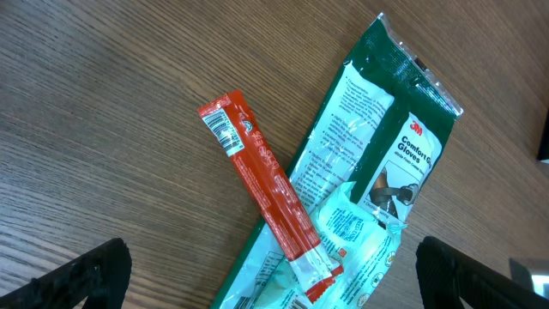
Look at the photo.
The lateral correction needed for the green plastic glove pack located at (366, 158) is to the right.
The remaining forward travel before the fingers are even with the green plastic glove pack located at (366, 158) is 13.5 centimetres.
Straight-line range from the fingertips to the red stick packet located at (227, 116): 11.8 centimetres.
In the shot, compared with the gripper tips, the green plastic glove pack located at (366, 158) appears higher.
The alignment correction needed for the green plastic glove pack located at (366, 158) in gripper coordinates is 7.6 centimetres right and 3.1 centimetres down.
